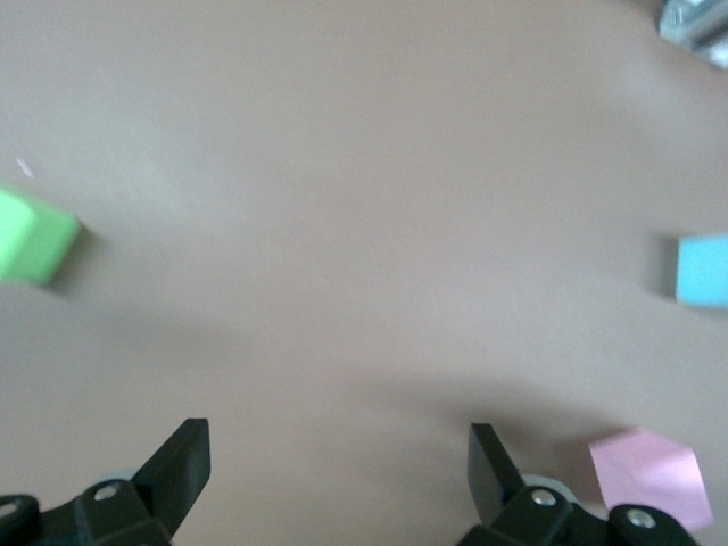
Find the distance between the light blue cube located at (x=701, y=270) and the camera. The depth is 42.2 cm.
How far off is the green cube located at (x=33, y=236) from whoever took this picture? Roughly 33.1 cm from the viewpoint.
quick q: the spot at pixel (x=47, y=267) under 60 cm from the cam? Yes.
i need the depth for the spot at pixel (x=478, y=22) Around 41.8 cm.
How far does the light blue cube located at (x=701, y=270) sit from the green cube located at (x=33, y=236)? Looks like 58.3 cm.
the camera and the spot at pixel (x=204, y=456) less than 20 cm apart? Yes.
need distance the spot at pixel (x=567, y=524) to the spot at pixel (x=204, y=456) Roughly 11.2 cm in a straight line.
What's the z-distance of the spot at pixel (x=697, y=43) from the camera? Looks like 43.8 cm.
